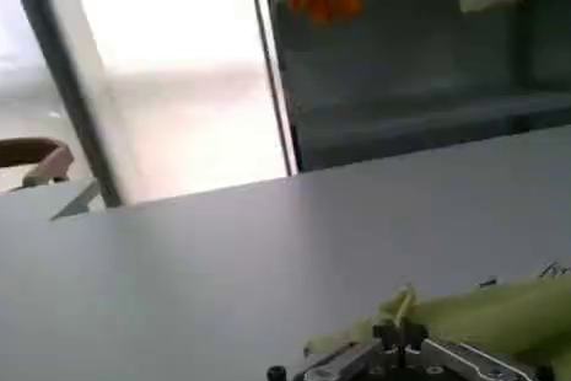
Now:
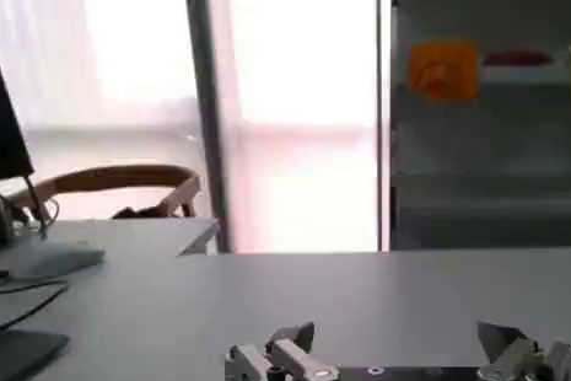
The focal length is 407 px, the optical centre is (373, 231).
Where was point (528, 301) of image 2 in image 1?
[438, 196]
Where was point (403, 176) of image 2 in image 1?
[302, 110]
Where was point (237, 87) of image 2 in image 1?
[88, 29]
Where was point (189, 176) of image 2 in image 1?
[55, 147]
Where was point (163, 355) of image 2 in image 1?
[55, 319]
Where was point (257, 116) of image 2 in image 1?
[122, 62]
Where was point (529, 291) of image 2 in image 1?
[439, 188]
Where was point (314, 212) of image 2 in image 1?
[214, 162]
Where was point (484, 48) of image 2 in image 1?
out of view
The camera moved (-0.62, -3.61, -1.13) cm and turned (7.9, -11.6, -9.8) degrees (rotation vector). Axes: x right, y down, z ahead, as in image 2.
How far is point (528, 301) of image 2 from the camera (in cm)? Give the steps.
In image 1: (438, 196)
Lens distortion: small
Corrected for the turn = (438, 196) rotated by (-7.9, 11.6, 9.8) degrees = (527, 271)
Parallax in y = 271 - 301 = -30 px
Pixels from centre = 271 - 231 = 40 px
Depth = (focal length · move down - pixels from centre · move ahead) / parallax = (407 · (-3.61) - 40 · (-1.13)) / (-30) = (-1469.27 - (-45.2)) / (-30) = -1424.07 / (-30) = 47.5 cm
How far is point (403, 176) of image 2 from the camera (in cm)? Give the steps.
In image 1: (302, 110)
Lens distortion: small
Corrected for the turn = (302, 110) rotated by (-7.9, 11.6, 9.8) degrees = (402, 167)
Parallax in y = 167 - 176 = -9 px, too small to triangulate
Depth ≈ 147.9 cm
